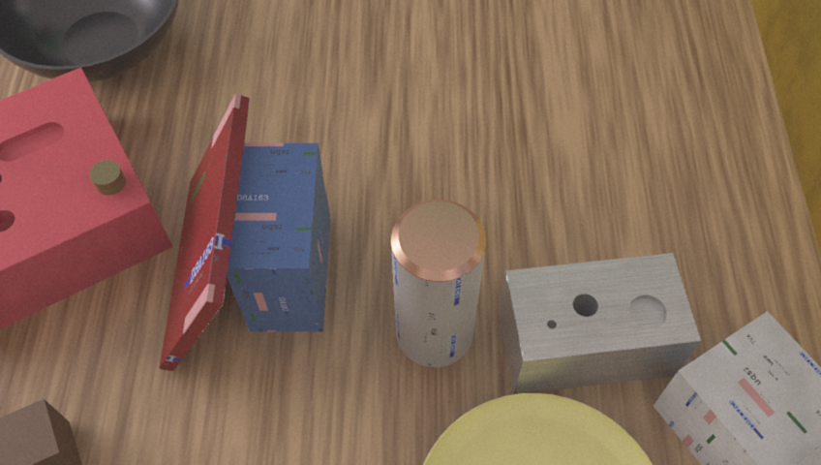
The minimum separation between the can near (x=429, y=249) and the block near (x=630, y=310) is 2 centimetres.
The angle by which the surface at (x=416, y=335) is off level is 90 degrees.
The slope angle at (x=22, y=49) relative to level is 49 degrees.
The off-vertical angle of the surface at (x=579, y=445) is 90 degrees.
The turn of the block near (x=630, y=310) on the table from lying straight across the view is 7 degrees.
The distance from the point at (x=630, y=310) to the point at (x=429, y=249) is 15 centimetres.
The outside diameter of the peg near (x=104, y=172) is 2 centimetres.
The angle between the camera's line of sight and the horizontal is 59 degrees.
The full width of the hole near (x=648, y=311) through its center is 2 centimetres.
